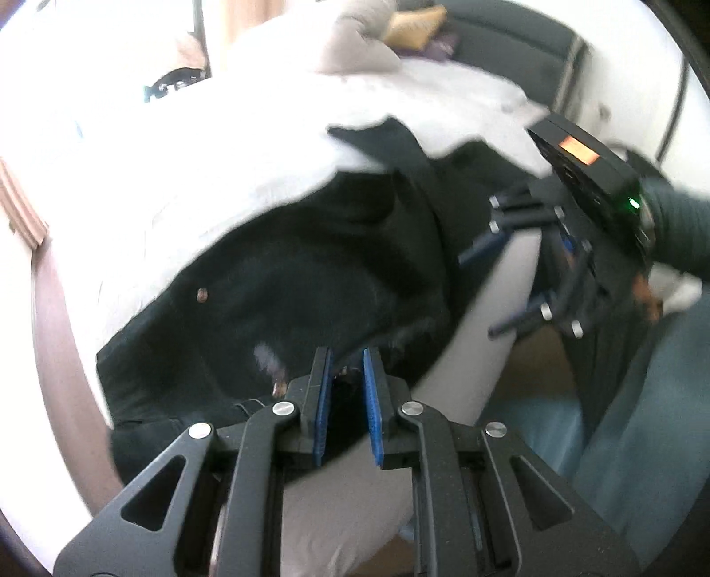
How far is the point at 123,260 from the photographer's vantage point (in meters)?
0.290

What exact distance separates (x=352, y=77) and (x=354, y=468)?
4.248ft

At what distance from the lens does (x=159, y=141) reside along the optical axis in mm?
552

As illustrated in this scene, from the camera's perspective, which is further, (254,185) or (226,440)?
(254,185)

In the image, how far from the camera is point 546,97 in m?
0.950

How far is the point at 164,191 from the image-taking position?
38.7 centimetres

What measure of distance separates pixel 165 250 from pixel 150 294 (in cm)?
7.1

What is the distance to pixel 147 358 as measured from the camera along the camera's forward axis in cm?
17.6

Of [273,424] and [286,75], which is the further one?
[286,75]

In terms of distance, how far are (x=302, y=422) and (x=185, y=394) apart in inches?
6.24

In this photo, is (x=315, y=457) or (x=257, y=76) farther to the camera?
(x=257, y=76)

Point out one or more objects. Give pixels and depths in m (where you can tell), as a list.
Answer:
- grey pillow (355, 49)
- white bed (200, 156): 0.464 m

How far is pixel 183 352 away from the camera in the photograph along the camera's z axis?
7.42 inches

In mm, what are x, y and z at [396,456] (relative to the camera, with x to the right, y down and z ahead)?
(12, 43, 62)

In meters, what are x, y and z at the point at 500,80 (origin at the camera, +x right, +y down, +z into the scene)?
(0.777, -1.104, 0.954)

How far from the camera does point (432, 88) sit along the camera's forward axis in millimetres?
937

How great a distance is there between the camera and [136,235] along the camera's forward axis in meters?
0.319

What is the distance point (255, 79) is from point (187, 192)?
1.110 meters
